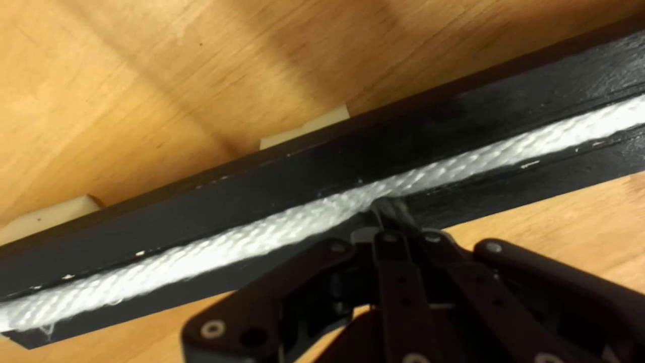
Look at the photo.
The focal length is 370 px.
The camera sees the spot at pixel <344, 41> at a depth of 18.3 centimeters.
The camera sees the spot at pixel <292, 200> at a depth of 16.5 centimeters.
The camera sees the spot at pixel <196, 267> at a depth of 18.7 centimeters.
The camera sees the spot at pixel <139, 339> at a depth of 32.1 centimeters.
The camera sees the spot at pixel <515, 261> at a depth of 11.2 centimeters.
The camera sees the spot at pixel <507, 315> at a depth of 8.3 centimeters.
